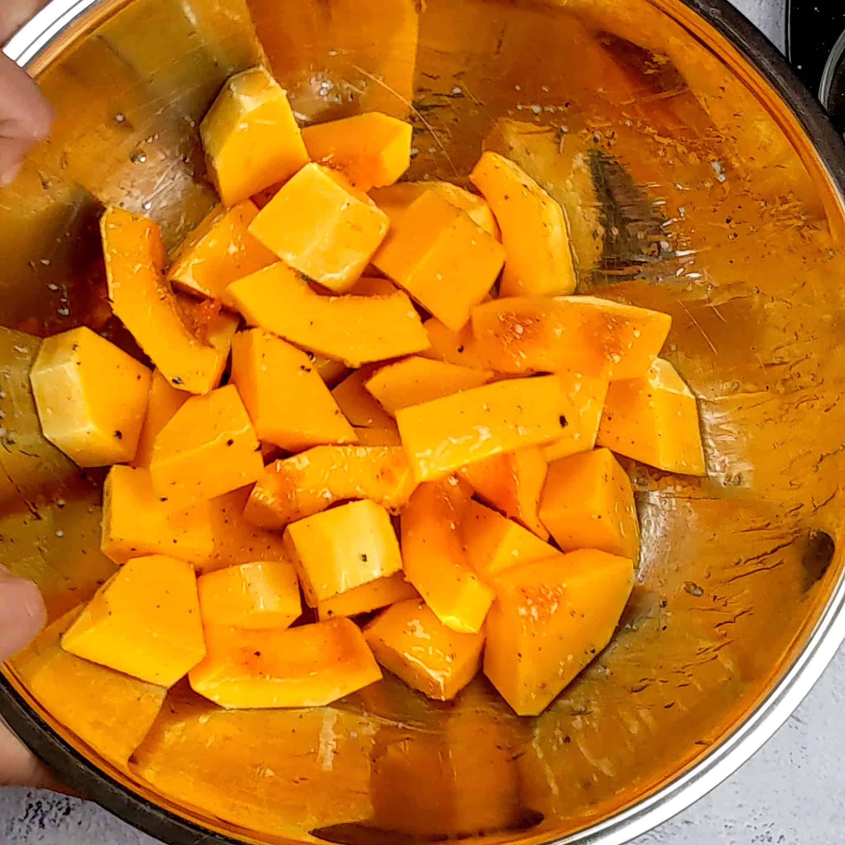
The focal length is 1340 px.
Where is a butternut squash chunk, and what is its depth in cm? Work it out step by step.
Pixel: (329, 317)
Opposite edges: (226, 288), (428, 344)
Apparent size = √((428 − 226)² + (344 − 288)²) = 210 px
Actual size ≈ 5.6 cm
Distance = focal length × actual size / apparent size = 1340 × 5.6 / 210 = 35.7 cm
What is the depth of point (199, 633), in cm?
33.9
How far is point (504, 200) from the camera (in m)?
0.374
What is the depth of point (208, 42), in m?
0.353
